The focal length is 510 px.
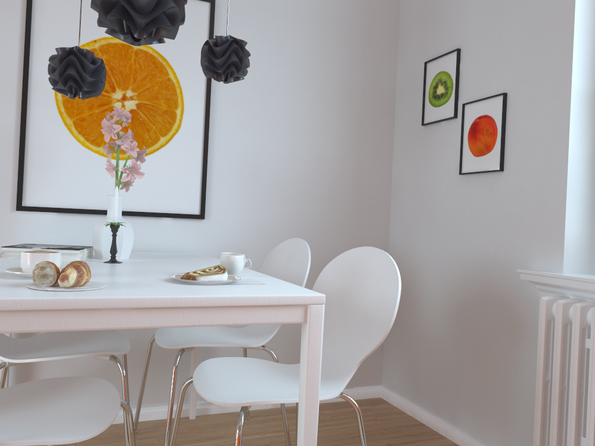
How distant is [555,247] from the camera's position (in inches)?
73.7

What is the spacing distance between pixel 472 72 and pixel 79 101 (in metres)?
1.74

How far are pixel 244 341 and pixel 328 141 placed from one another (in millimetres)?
1151

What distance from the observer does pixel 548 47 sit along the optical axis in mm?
1938

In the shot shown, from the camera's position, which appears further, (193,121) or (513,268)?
(193,121)

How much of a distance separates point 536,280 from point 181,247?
1.51 m

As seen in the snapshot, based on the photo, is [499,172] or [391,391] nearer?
[499,172]

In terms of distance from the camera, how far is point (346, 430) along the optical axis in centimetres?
235

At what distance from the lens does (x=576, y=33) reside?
184cm

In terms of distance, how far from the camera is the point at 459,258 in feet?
7.64

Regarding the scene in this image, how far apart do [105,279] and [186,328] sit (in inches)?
35.9

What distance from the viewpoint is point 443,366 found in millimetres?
2397

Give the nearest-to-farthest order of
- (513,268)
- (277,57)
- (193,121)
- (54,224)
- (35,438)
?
(35,438)
(513,268)
(54,224)
(193,121)
(277,57)

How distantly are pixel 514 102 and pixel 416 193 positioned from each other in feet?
2.32

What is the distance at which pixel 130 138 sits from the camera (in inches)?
76.7

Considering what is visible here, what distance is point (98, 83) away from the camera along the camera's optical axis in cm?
160

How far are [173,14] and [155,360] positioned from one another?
1522mm

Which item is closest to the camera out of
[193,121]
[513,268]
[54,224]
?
[513,268]

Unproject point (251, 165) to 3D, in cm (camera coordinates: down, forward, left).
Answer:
(-26, 254, 15)

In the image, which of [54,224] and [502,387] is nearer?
[502,387]

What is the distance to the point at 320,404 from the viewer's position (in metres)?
2.67

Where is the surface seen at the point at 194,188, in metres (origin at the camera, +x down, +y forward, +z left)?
(-0.14, 2.43, 0.41)

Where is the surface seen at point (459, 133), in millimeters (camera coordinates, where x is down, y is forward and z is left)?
(-386, 2367, -815)
